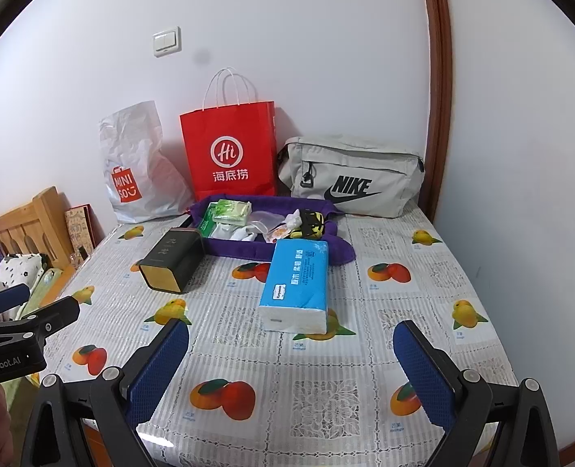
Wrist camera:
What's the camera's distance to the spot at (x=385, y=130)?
68.2cm
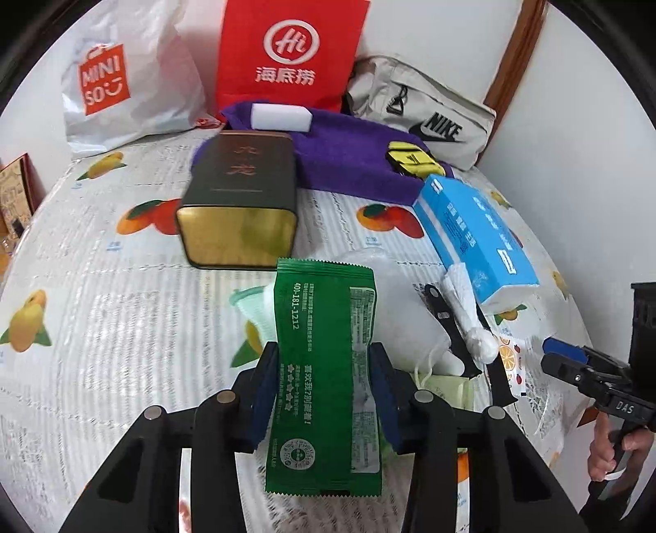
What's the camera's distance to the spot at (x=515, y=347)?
20.3cm
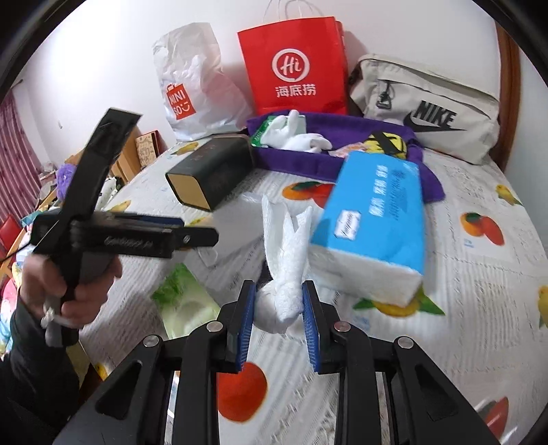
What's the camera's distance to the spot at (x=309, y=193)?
27.7cm
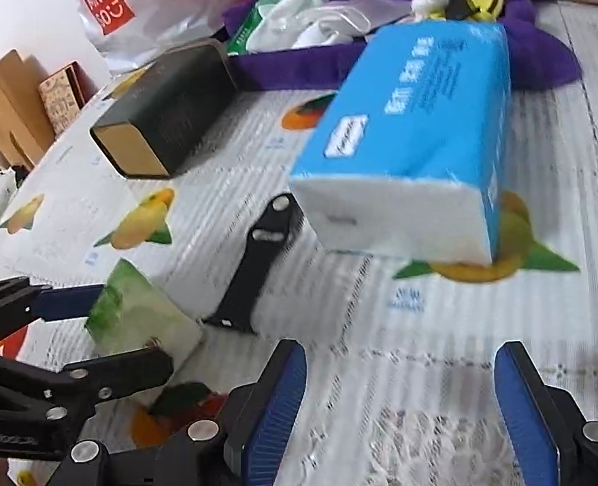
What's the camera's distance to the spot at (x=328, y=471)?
15.3cm
